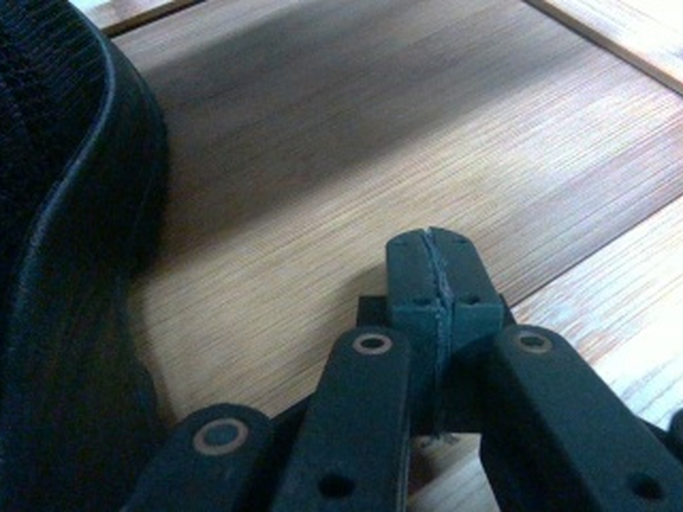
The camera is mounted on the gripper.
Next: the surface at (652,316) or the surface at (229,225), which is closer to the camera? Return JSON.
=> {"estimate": "surface at (652,316)"}
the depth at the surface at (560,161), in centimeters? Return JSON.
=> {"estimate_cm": 12.8}
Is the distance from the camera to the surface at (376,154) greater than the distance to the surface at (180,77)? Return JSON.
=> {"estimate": false}
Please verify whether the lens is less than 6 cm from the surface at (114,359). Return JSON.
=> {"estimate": false}
